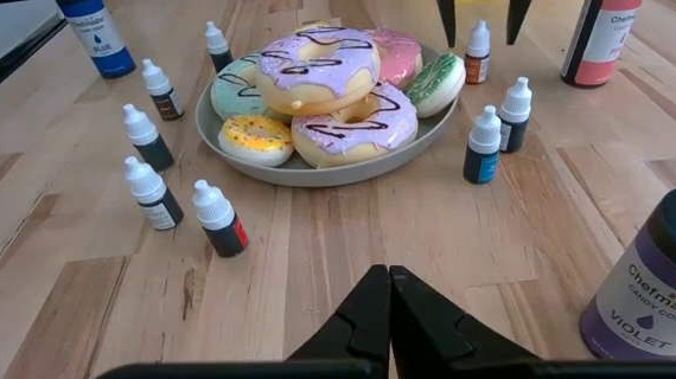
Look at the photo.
**Is the breadth of the tiny food coloring bottle @ (154, 197) smaller than 3 cm? (Y/N)**
Y

**So how long's the tiny food coloring bottle @ (154, 197)?**
4.8 cm

